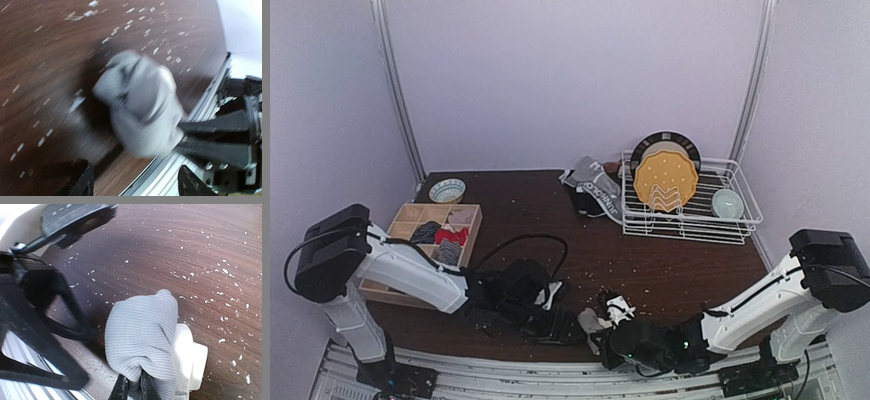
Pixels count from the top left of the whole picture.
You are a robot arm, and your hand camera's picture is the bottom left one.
* **fingertip offset to the bunched grey brief at [141, 342]:** Right: 0.4 cm / up: 3.0 cm / forward: 0.3 cm.
